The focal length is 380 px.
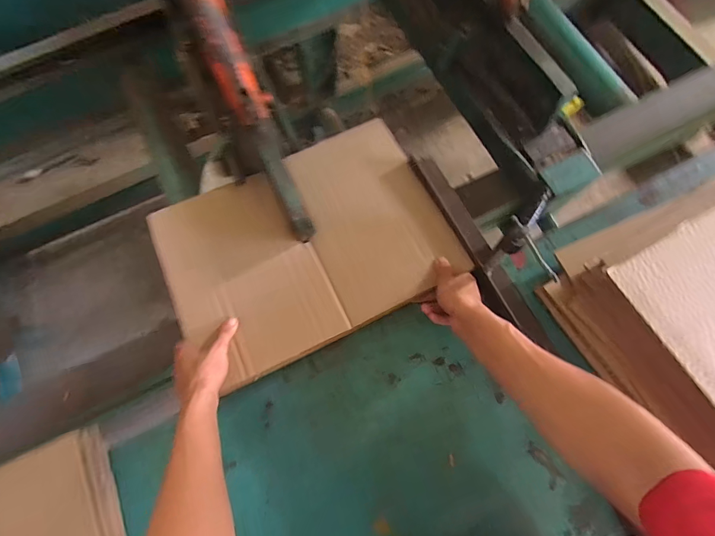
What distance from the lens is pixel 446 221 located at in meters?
0.590

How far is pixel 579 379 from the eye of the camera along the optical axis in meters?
0.369

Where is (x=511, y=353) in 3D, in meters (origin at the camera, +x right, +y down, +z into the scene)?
(0.171, 0.094, 0.418)

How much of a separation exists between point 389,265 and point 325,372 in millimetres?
189

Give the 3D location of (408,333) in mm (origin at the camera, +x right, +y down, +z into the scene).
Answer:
(77, 100, 577)

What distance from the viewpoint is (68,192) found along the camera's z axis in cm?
174.5

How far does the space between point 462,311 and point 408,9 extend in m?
0.636

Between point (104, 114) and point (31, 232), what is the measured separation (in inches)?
24.77

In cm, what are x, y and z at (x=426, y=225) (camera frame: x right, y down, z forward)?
(10.9, -6.7, 59.7)

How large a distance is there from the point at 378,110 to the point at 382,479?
1499mm

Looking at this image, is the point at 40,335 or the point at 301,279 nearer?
the point at 301,279

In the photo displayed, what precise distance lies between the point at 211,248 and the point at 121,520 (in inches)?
15.76

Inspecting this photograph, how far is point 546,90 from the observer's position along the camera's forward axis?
0.624 meters

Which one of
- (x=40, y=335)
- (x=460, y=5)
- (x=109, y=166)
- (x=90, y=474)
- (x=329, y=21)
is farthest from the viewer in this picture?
(x=109, y=166)

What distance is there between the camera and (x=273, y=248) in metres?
0.607

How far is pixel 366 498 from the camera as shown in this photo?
53.2 cm

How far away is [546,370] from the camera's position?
38.7 cm

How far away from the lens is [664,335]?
42.5cm

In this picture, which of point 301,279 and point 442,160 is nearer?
point 301,279

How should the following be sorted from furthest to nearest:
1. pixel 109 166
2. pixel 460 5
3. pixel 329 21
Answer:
pixel 109 166 → pixel 329 21 → pixel 460 5

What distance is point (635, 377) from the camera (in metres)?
0.505

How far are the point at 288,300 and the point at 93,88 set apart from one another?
5.656ft

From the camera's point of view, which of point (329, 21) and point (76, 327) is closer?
point (329, 21)
